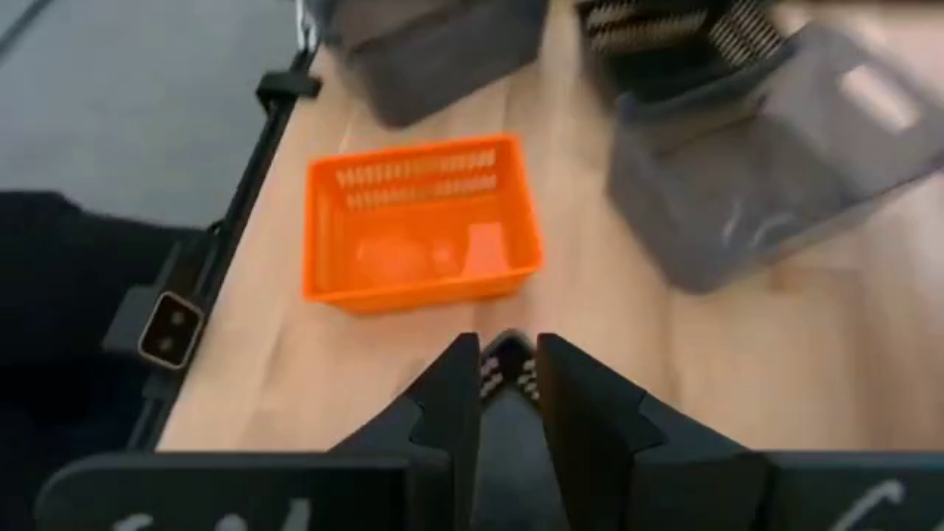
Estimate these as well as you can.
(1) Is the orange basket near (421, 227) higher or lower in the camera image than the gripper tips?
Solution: higher
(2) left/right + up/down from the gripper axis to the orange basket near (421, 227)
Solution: left by 50 mm, down by 47 mm
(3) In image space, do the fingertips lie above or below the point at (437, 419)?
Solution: above
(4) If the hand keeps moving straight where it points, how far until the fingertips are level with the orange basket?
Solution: approximately 271 mm
